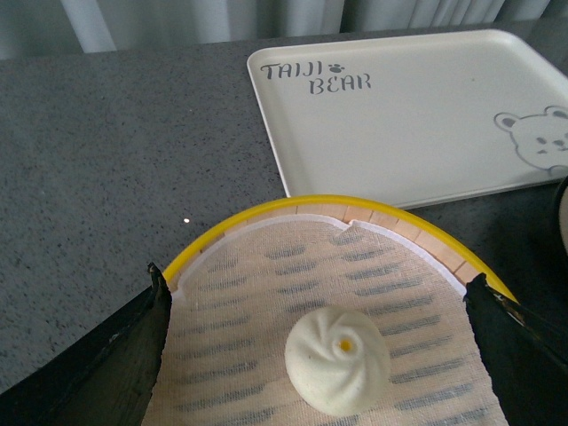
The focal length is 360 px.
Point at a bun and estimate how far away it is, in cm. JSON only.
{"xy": [337, 359], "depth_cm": 17.4}
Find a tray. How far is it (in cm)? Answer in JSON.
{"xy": [399, 116], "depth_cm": 39.4}
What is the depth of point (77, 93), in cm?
40.3
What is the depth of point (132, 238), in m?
0.28
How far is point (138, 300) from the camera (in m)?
0.09
